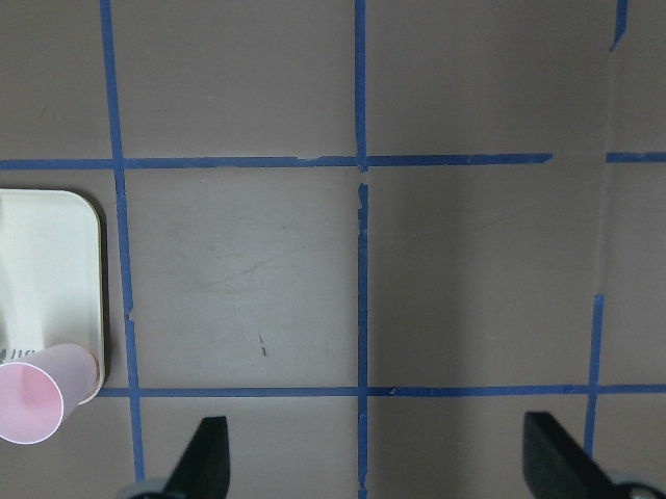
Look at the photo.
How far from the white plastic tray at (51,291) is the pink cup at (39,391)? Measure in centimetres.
9.8 cm
